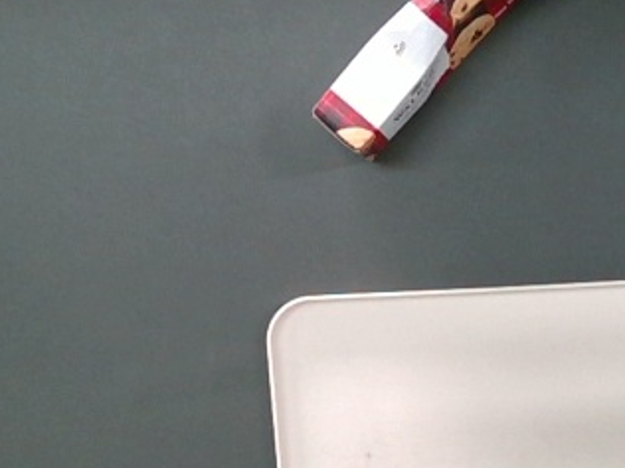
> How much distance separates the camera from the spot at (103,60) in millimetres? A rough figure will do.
Around 582 mm.
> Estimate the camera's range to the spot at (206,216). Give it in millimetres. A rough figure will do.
Around 582 mm.
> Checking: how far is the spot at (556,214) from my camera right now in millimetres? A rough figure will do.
Around 545 mm.
